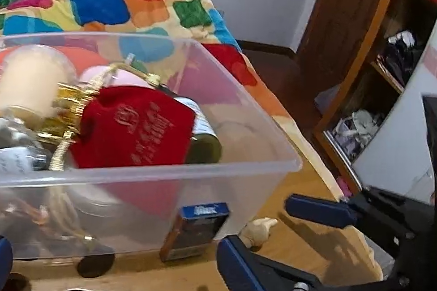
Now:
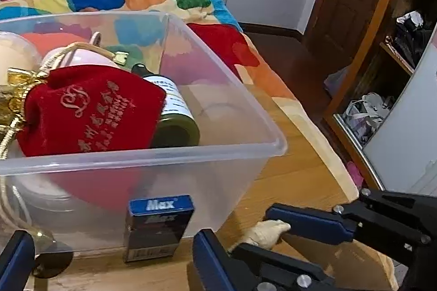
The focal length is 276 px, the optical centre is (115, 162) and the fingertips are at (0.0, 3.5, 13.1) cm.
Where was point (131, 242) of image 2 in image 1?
[175, 243]
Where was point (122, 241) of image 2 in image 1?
[160, 243]
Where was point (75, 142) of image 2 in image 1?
[129, 155]
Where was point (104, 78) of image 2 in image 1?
[147, 98]
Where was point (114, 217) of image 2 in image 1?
[155, 222]
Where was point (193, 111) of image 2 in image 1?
[214, 130]
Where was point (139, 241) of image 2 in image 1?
[182, 241]
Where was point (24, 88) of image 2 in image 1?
[78, 103]
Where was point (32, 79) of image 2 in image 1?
[83, 95]
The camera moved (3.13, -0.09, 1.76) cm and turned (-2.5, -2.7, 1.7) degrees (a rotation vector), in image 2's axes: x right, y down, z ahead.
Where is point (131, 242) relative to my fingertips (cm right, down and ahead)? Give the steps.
In image 1: (175, 243)
Lens distortion: small
Without the rotation = (175, 243) rotated by (2.5, 2.7, -1.7) degrees = (190, 229)
Disparity in x = 190 − 131 = 59 px
Pixels from centre = 190 − 115 = 75 px
Depth = (focal length × move right − pixels from centre × move ahead) / disparity = (276 × 3.13 − 75 × 1.76) / 59 = (863.88 − 132) / 59 = 731.88 / 59 = 12.4 cm
Right of the camera = (x − centre x) × depth / focal length = (131 − 115) × 12.4 / 276 = 0.7 cm
Down from the camera = (y − centre y) × depth / focal length = (242 − 162) × 12.4 / 276 = 3.6 cm
Offset = (right, down, depth) − fingertips = (0.7, 3.6, 12.4) − (0.0, 3.5, 13.1) = (0.7, 0.1, -0.7) cm
Between the fingers? yes
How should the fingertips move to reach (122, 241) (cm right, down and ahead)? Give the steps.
In image 1: (160, 243)
Lens distortion: small
Without the rotation = (160, 243) rotated by (2.5, 2.7, -1.7) degrees = (175, 229)
Disparity in x = 175 − 122 = 53 px
Pixels from centre = 175 − 115 = 60 px
Depth = (focal length × move right − pixels from centre × move ahead) / disparity = (276 × 3.13 − 60 × 1.76) / 53 = (863.88 − 105.6) / 53 = 758.28 / 53 = 14.3 cm
Right of the camera = (x − centre x) × depth / focal length = (122 − 115) × 14.3 / 276 = 0.4 cm
Down from the camera = (y − centre y) × depth / focal length = (241 − 162) × 14.3 / 276 = 4.1 cm
Offset = (right, down, depth) − fingertips = (0.4, 4.1, 14.3) − (0.0, 3.5, 13.1) = (0.4, 0.6, 1.2) cm
Between the fingers? maybe
